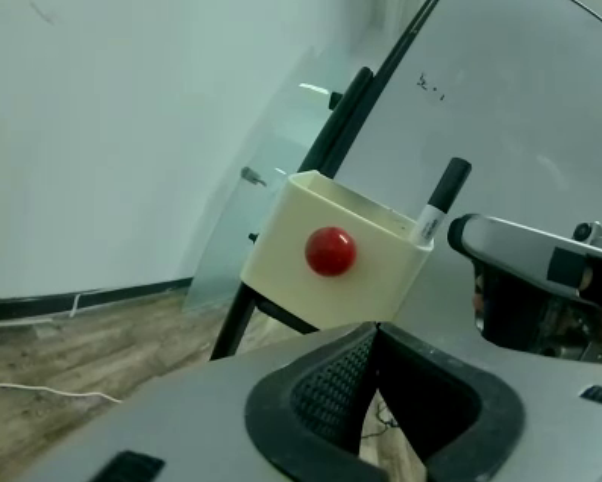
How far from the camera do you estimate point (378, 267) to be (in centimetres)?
14.5

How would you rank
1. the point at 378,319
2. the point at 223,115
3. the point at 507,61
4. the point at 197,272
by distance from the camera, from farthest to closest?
the point at 197,272 → the point at 223,115 → the point at 507,61 → the point at 378,319

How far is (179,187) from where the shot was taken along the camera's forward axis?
1533 millimetres

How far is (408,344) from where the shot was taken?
8.1 cm

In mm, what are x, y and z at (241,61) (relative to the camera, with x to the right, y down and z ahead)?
(-473, -1163, 1315)

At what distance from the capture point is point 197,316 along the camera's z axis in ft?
6.25

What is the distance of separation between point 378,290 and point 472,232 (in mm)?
72

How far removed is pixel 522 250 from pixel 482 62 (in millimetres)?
343

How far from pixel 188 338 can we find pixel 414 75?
6.438 feet

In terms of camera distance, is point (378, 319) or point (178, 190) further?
point (178, 190)

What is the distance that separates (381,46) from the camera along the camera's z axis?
2215 mm

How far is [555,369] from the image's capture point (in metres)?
0.17

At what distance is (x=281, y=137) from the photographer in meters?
2.05

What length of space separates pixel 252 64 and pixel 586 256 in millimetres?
1893

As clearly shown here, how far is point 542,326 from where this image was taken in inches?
3.58

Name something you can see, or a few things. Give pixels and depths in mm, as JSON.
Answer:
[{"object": "tray", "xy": [288, 212], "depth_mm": 162}, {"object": "marker", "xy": [440, 197], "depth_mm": 135}]

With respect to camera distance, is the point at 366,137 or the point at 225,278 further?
the point at 225,278

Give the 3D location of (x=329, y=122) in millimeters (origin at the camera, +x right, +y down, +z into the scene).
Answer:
(30, -149, 265)
